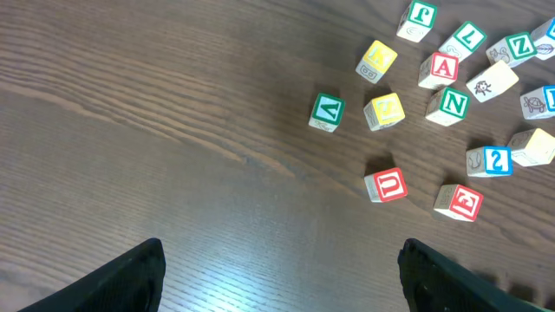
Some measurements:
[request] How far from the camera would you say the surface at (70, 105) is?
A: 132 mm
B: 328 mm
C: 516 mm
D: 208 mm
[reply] B
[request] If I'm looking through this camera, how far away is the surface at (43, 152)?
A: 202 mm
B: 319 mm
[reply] B
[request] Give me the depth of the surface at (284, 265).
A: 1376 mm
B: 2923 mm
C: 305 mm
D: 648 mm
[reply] C
